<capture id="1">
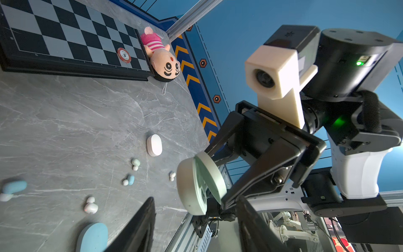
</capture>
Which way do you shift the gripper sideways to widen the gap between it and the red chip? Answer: Right
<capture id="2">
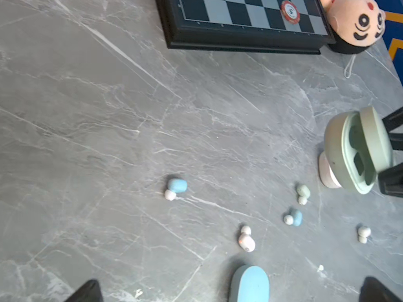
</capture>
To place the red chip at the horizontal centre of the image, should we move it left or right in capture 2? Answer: Left
